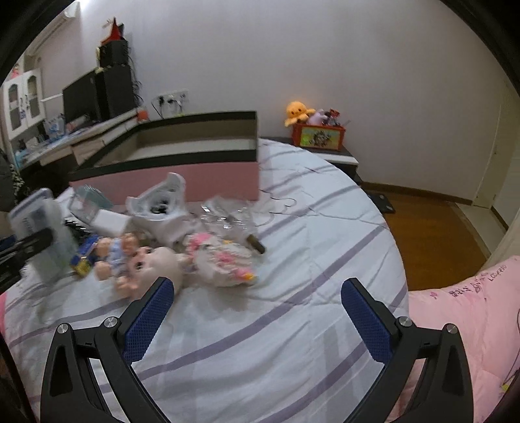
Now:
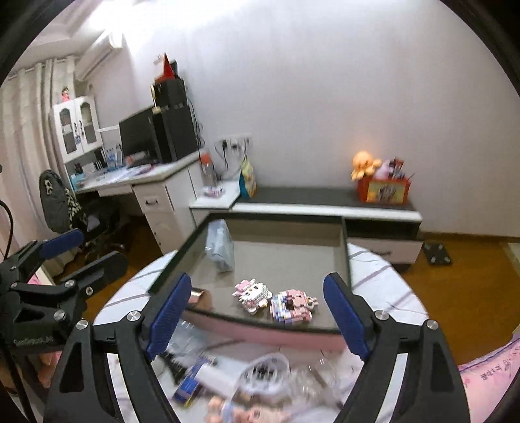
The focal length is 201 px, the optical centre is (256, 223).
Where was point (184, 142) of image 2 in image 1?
[122, 98]
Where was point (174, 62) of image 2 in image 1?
[121, 25]
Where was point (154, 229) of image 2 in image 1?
hidden
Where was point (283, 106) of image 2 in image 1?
[220, 61]
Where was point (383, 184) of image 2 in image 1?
[317, 129]
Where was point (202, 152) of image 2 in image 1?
[139, 109]
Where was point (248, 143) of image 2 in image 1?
[184, 98]
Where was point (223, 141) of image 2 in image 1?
[160, 96]
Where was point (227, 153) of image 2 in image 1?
[163, 108]
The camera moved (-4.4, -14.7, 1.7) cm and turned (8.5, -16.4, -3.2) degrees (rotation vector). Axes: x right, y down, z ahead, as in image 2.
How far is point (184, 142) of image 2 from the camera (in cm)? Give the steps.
In image 1: (122, 98)
Lens distortion: too large to triangulate
Estimated depth ≈ 119.4 cm
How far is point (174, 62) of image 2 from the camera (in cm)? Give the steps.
In image 1: (121, 25)
Lens distortion: too large to triangulate
Estimated depth ≈ 94.7 cm
